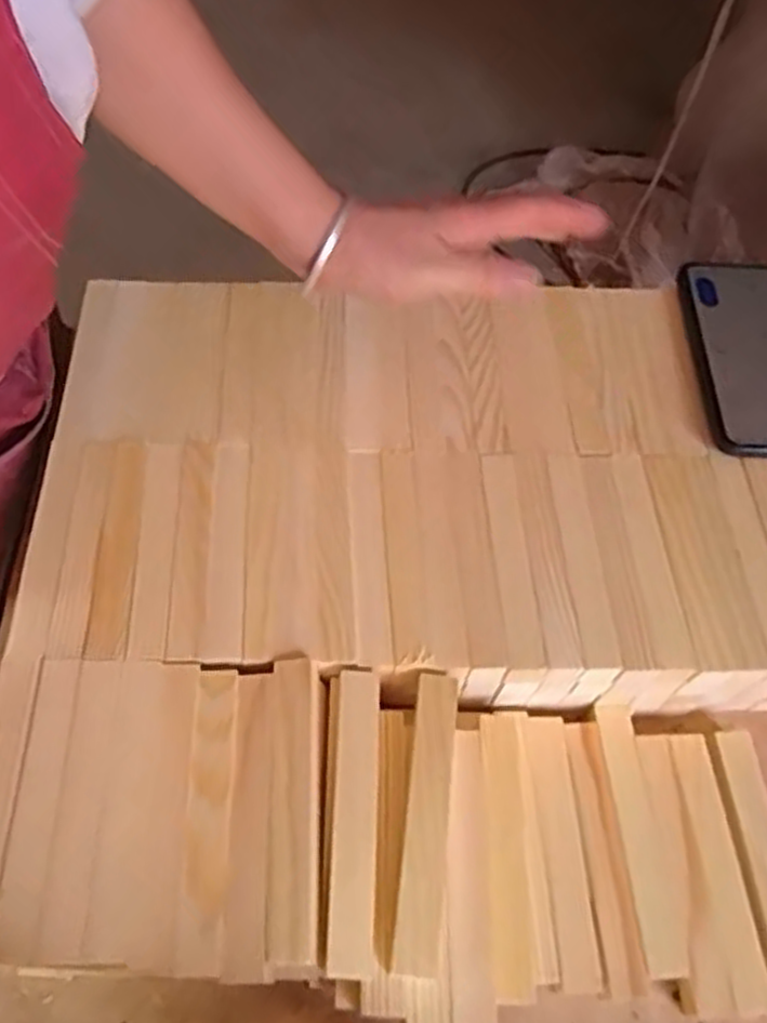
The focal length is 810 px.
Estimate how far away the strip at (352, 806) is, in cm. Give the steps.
Edges: (354, 670), (350, 981)
Actual size ≈ 15.4 cm
Apparent size = √((354 − 350)² + (981 − 670)²) = 311 px
Depth = focal length × actual size ÷ apparent size = 810 × 15.4 ÷ 311 = 40.1 cm
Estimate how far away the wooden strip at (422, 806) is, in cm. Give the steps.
Edges: (439, 673), (414, 977)
Actual size ≈ 14.8 cm
Apparent size = √((439 − 414)² + (977 − 673)²) = 305 px
Depth = focal length × actual size ÷ apparent size = 810 × 14.8 ÷ 305 = 39.3 cm
